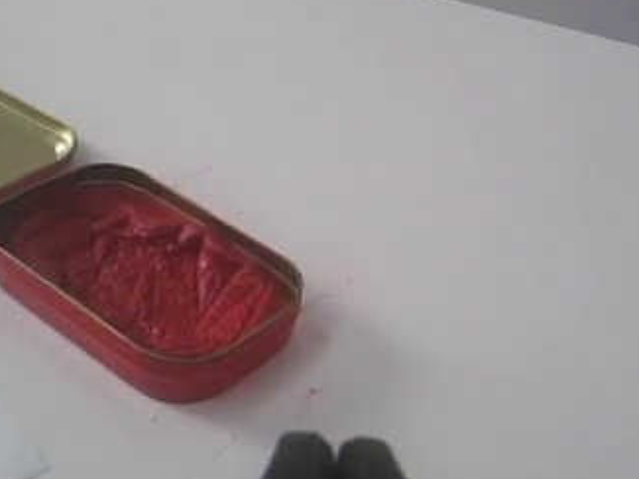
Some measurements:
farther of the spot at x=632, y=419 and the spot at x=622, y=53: spot at x=622, y=53
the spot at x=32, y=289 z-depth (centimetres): 39
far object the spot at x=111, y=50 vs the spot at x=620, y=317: spot at x=111, y=50
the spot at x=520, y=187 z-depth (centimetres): 51
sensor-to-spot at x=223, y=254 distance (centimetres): 42
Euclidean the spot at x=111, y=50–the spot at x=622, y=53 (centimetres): 34
